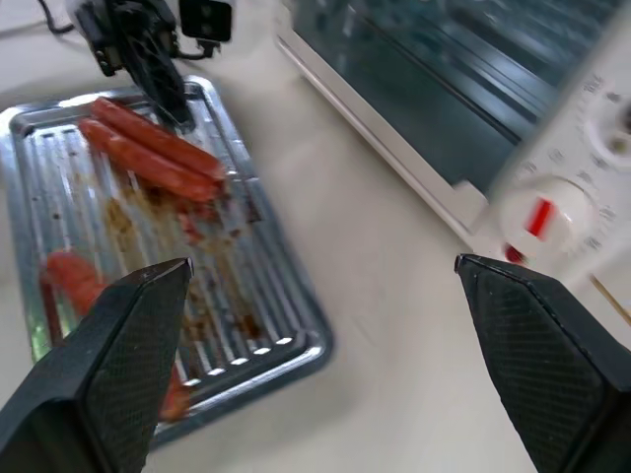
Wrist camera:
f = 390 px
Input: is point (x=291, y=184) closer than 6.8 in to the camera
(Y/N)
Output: N
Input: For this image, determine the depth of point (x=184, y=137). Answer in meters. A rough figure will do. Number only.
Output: 0.31
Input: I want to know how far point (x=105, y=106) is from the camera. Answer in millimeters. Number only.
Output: 286
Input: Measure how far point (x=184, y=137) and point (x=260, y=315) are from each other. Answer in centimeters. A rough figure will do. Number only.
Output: 16
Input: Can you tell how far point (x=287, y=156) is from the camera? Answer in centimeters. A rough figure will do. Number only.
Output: 33
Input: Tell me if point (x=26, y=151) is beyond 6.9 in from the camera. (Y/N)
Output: Y
